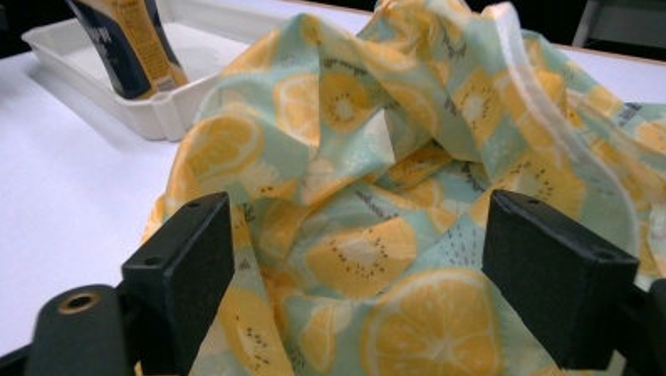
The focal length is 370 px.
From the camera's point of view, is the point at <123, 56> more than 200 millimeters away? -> Yes.
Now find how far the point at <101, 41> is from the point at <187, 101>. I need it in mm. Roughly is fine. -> 70
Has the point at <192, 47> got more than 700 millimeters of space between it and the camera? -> No.
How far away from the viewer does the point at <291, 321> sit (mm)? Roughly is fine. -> 148
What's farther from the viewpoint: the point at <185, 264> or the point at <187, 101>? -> point at <187, 101>
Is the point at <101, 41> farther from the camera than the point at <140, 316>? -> Yes.
